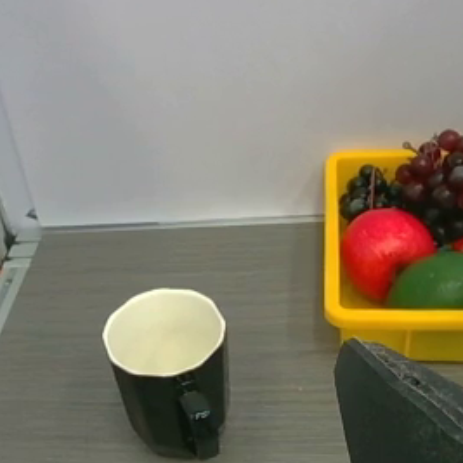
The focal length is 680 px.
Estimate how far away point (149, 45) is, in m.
0.65
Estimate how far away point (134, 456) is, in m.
0.52
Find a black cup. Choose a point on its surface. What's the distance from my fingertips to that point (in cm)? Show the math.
Where the fingertips would meet: pixel (149, 357), depth ≈ 14.9 cm
Black cup: pixel (165, 339), depth ≈ 50.0 cm
Forward = object depth − fingertip depth = 50.0 − 14.9 = 35.1 cm
Right of the fingertips ≈ 0.4 cm
Down from the fingertips ≈ 2.9 cm
Distance = √(forward² + right² + down²) = √(35.1² + 0.4² + 2.9²) = 35.2 cm
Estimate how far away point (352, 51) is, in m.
0.63
